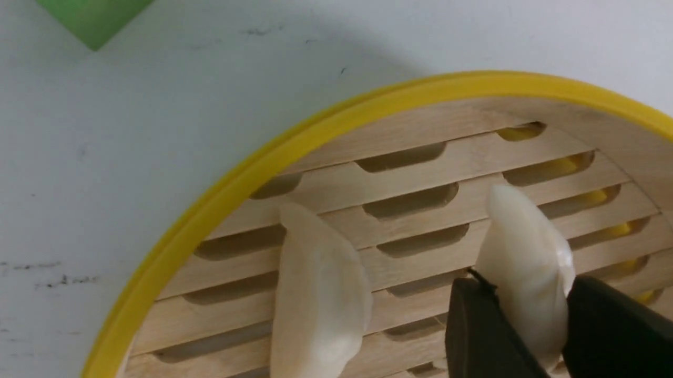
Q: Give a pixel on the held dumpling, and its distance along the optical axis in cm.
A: (x=525, y=262), 10.9 centimeters
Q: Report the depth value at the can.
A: I don't see the can anywhere in the frame.
